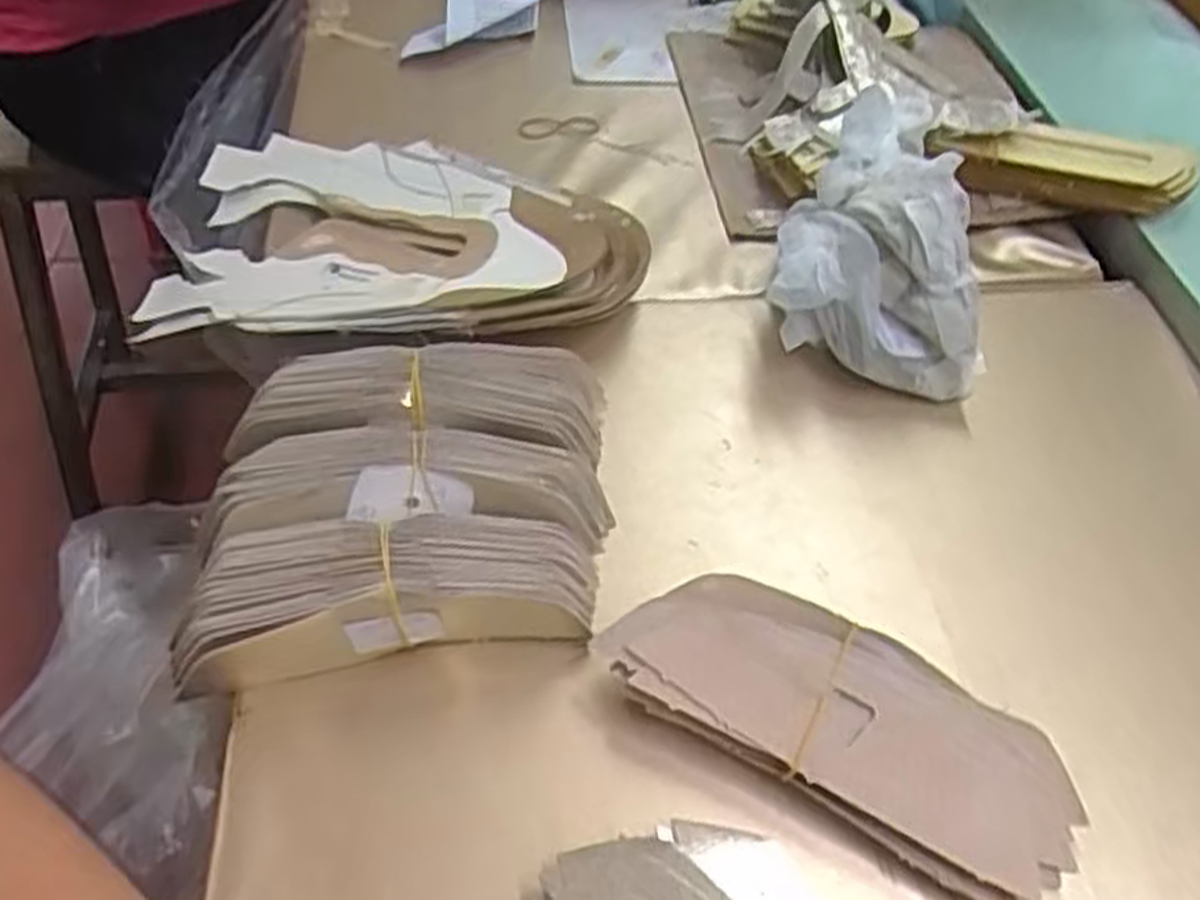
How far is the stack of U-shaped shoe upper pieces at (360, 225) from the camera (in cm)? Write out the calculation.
Edges: (151, 284), (646, 271)
Physical size ≈ 30.1 cm
Apparent size = √((646 - 151)² + (284 - 271)²) = 495 px
Focal length ≈ 1040 px
Depth = focal length × physical size / apparent size = 1040 × 30.1 / 495 = 63.2 cm
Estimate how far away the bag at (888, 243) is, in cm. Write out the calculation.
Edges: (878, 84), (878, 385)
Physical size ≈ 17.3 cm
Apparent size = 385 - 84 = 301 px
Depth = focal length × physical size / apparent size = 1040 × 17.3 / 301 = 59.8 cm
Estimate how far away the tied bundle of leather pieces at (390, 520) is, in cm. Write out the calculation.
Edges: (200, 526), (612, 526)
Physical size ≈ 19.0 cm
Apparent size = 612 - 200 = 412 px
Depth = focal length × physical size / apparent size = 1040 × 19.0 / 412 = 48.0 cm
